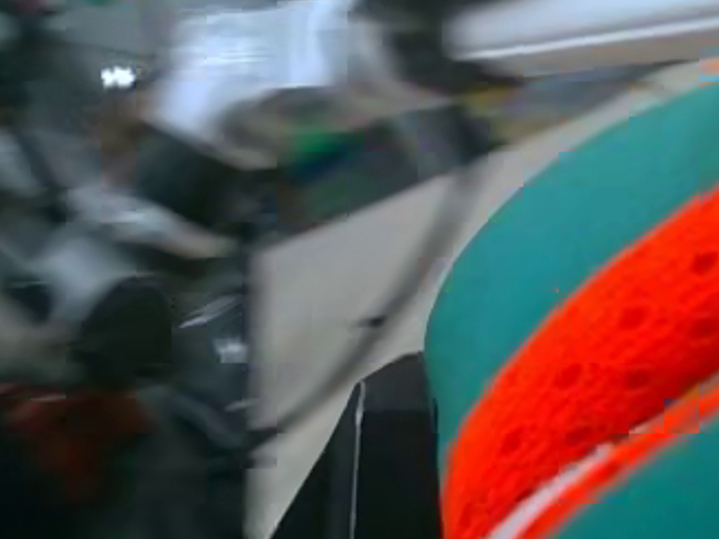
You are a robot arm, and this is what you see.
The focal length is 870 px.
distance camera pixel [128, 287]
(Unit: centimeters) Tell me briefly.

The camera is separated from pixel [128, 287] by 39.8 cm.

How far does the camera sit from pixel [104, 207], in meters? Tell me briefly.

Looking through the camera, pixel [104, 207] is about 0.408 m away.

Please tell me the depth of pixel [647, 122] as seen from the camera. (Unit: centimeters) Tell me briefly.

Pixel [647, 122] appears at a camera distance of 7.5 cm.

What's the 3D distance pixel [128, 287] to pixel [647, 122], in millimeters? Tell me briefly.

Going straight from pixel [128, 287] to pixel [647, 122] covers 349 mm.

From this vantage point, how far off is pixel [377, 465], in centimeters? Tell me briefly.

Pixel [377, 465] has a depth from the camera of 6.9 cm.

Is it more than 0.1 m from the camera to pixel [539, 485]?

no

